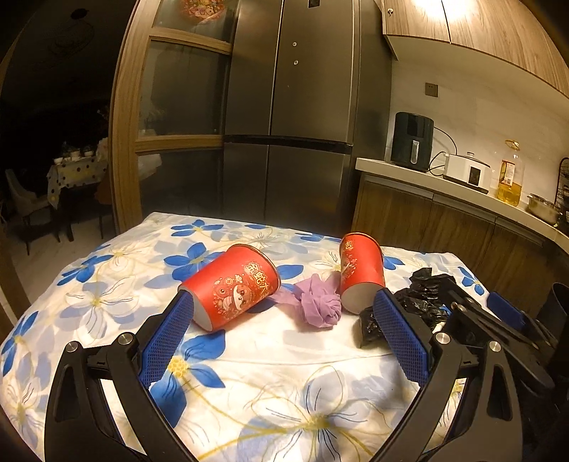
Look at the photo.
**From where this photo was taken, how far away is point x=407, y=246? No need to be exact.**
The camera is 0.80 m from point x=407, y=246.

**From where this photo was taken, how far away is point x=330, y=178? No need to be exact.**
The camera is 0.81 m from point x=330, y=178.

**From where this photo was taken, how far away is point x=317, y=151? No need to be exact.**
The camera is 0.80 m from point x=317, y=151.

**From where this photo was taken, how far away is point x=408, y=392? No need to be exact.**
The camera is 0.13 m from point x=408, y=392.

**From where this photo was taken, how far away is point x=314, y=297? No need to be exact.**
The camera is 0.21 m from point x=314, y=297.

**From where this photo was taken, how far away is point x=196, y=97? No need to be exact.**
The camera is 0.99 m from point x=196, y=97.

